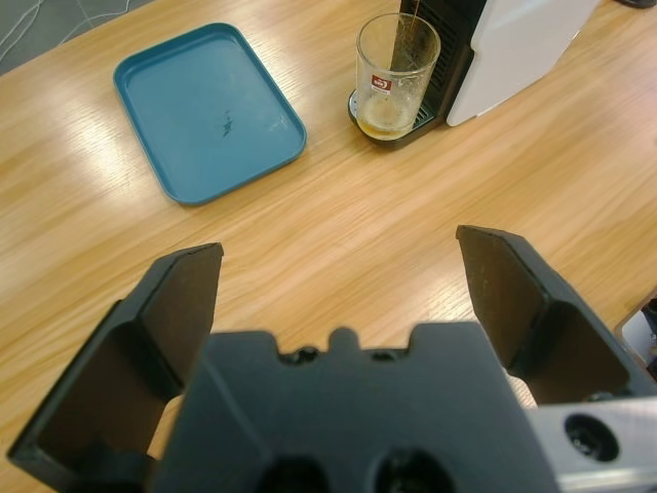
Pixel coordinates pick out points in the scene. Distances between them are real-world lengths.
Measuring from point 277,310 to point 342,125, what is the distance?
9.16 inches

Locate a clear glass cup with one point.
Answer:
(395, 74)

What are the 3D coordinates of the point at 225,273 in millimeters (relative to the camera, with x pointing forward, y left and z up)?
(314, 114, -8)

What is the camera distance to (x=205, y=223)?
0.329 metres

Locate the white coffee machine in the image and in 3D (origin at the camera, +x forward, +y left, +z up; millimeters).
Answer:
(525, 45), at (295, -187, 217)

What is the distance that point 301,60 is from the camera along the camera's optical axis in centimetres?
39.7

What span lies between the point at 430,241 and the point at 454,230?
3.0cm

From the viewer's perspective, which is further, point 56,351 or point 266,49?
point 266,49

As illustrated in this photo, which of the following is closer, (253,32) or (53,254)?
(53,254)

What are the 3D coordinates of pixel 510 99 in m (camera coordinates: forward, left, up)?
(0.381, -0.220, 0.210)

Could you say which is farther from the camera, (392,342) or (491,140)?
(491,140)

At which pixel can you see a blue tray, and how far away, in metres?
(209,107), 0.371 metres

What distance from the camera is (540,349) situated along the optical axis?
0.079 metres

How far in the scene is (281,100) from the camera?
36.8cm

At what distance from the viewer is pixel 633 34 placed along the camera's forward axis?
422 millimetres

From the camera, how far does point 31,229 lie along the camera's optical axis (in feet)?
1.067

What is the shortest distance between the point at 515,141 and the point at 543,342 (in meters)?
0.368

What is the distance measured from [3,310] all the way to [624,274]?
2.113 feet

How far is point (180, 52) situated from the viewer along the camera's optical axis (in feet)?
1.298

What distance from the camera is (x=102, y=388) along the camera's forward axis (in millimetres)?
65
